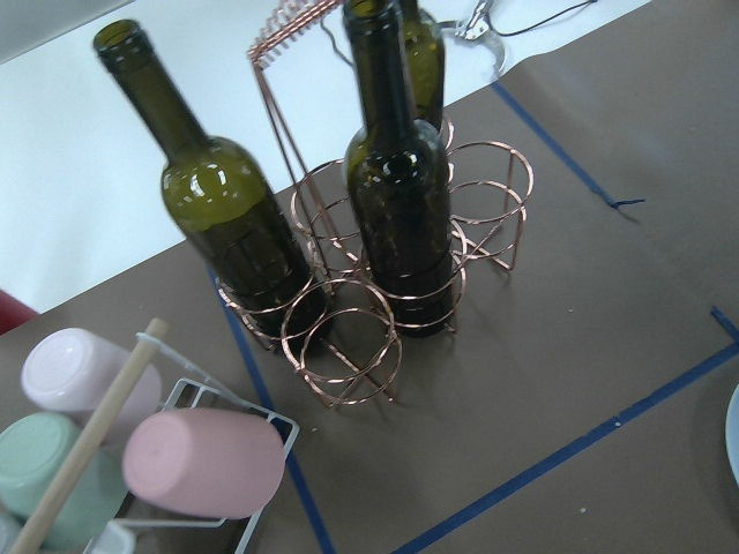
Find the depth of pixel 686,98. (Unit: centimeters) Leave out the unit.
59.6
Determine the distance from pixel 209,224 to pixel 625,337. (Unit: centimeters) Leave out the unit.
36.3
Compute the depth of pixel 209,224 in camera coordinates. (Unit: centimeters) Leave out the unit.
34.2
Report the depth value at pixel 430,193. (Unit: centimeters) Leave out the unit.
32.5
Okay, how far behind pixel 625,337 does pixel 21,38 sit (centimeters)? Leave out the unit.
35.3
